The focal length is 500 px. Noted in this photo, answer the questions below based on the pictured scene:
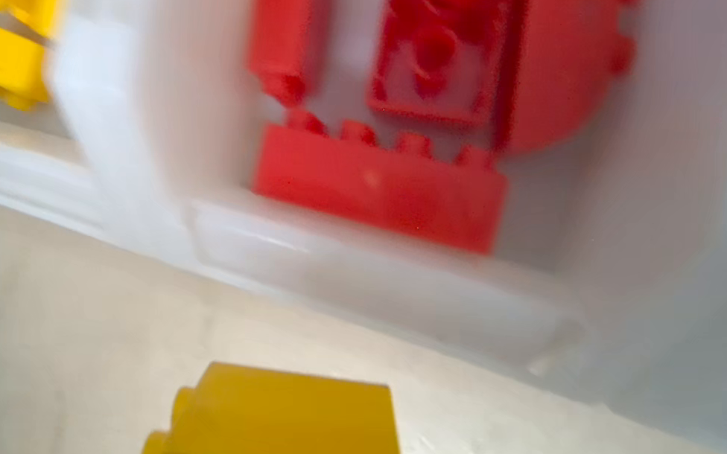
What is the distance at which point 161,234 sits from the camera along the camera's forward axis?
13.1 cm

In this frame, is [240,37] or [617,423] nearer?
[240,37]

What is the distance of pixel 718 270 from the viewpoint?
0.088 metres

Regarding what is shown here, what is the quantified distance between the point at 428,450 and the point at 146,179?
121mm

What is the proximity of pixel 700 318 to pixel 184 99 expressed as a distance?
108mm

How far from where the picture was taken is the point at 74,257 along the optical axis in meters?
0.182

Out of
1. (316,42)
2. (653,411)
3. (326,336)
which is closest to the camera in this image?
(653,411)

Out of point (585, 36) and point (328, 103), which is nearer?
point (585, 36)

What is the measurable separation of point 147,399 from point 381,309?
0.108 metres

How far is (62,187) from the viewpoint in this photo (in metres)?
0.135

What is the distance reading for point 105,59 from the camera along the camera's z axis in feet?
0.312

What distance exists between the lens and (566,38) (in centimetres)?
13.2

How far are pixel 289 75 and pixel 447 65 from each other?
0.044 metres

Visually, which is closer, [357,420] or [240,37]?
[357,420]

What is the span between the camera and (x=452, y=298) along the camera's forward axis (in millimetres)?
127

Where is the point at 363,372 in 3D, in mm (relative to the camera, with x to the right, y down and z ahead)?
(-2, 45, 172)

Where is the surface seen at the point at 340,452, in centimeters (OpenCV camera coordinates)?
(-0.4, 3.4, 8.2)

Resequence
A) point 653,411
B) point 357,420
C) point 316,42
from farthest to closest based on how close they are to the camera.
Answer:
point 316,42
point 653,411
point 357,420

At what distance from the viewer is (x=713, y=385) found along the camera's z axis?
0.371ft

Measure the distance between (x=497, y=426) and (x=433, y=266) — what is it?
0.227ft

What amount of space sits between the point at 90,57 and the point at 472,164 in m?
0.095

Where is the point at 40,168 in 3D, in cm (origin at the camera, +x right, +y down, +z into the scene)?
(-9.6, -1.6, 13.3)

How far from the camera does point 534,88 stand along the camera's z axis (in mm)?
133
